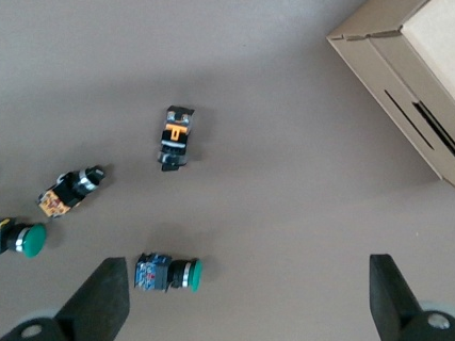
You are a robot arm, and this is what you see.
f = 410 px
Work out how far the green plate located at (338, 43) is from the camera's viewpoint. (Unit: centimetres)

No green plate in view

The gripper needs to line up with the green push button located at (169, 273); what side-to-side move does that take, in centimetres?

11.9 centimeters left

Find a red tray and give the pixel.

Not in this picture

